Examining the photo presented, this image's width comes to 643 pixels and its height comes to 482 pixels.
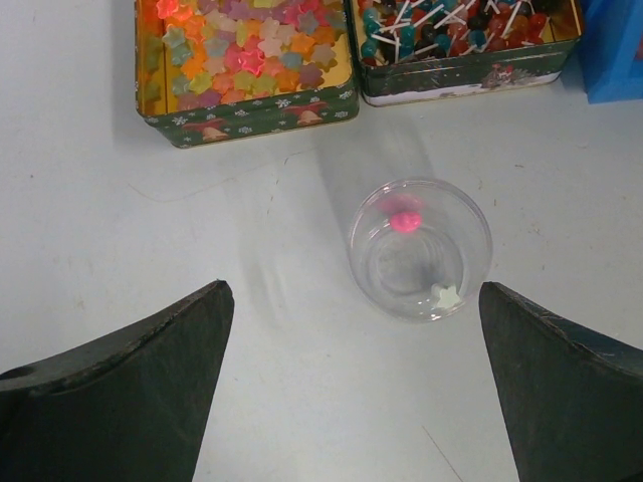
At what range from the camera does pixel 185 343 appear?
0.372 ft

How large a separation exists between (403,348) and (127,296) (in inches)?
9.06

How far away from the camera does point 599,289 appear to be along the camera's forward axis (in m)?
0.310

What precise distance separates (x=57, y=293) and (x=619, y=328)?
17.77 inches

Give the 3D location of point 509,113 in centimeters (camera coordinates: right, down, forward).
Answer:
(15.9, -10.8, 35.1)

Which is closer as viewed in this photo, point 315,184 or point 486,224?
point 486,224

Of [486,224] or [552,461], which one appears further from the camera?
[486,224]

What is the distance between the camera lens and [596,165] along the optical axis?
0.331m

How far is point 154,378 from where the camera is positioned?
0.097m

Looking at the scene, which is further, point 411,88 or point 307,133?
point 307,133

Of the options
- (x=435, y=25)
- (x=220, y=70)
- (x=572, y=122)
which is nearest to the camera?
(x=572, y=122)

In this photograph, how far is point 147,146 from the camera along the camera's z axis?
0.399 meters

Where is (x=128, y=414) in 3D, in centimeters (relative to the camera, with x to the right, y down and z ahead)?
(-3.7, 3.4, 8.7)

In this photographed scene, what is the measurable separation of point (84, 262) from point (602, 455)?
0.401 m

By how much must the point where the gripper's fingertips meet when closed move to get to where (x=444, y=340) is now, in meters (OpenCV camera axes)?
(0.083, 0.058, 0.173)

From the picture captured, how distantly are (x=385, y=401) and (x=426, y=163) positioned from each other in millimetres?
192

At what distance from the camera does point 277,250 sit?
1.176 feet

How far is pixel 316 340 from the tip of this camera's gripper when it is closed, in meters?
0.198

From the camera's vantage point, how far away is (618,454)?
66 millimetres

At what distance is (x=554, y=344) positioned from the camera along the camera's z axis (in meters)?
0.088

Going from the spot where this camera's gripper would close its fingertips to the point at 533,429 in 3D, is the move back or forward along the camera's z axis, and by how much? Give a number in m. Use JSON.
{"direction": "back", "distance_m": 0.050}

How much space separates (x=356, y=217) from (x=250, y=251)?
9.1cm

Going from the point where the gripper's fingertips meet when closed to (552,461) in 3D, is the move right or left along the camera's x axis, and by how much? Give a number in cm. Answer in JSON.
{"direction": "right", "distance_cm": 4.0}

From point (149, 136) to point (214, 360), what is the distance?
320mm

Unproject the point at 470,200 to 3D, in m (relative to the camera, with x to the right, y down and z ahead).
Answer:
(0.121, -0.033, 0.339)

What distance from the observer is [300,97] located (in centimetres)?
33.1

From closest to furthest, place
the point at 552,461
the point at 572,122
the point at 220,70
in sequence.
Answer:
the point at 552,461
the point at 572,122
the point at 220,70
